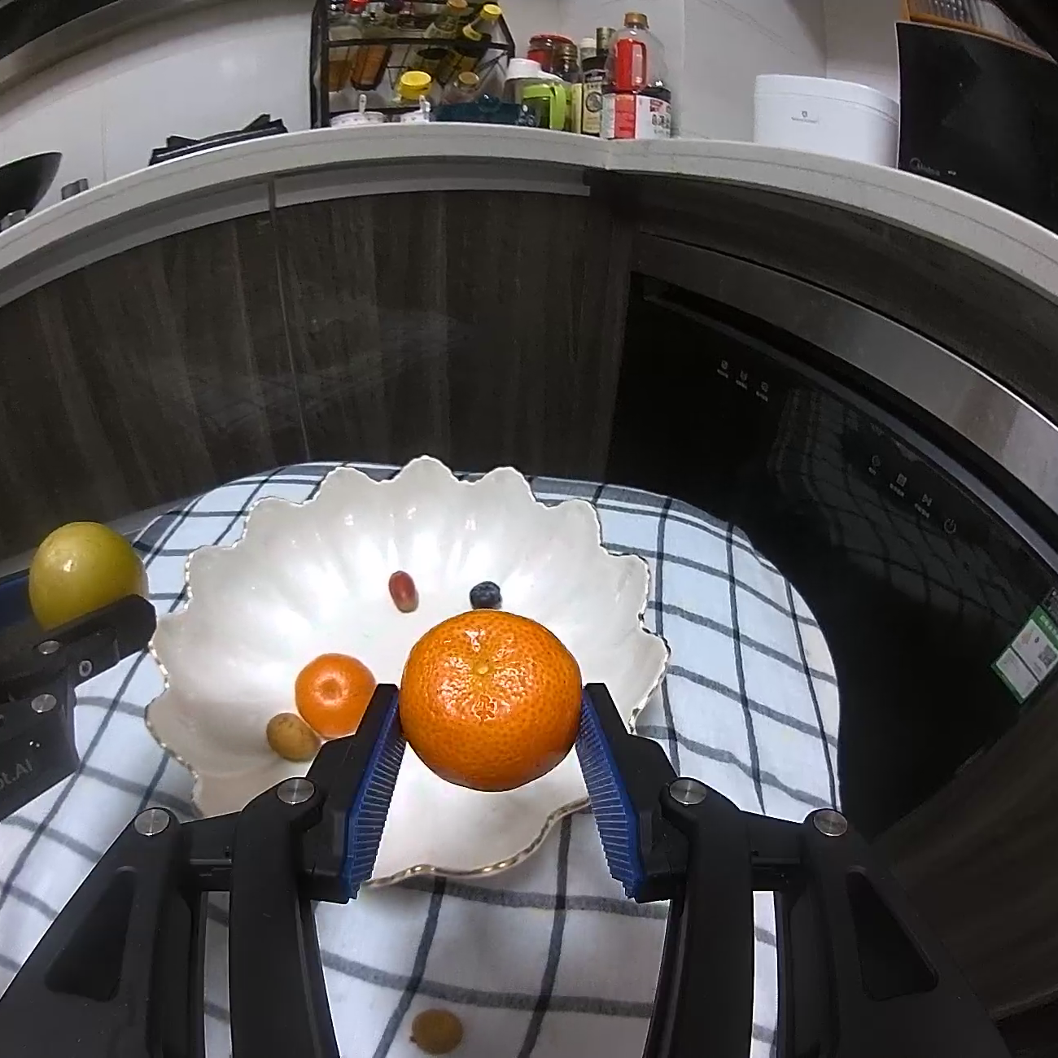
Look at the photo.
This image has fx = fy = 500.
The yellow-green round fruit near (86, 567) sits 5 in from the camera.
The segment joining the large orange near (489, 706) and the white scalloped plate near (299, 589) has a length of 11 in.
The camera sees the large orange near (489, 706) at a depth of 4 in.
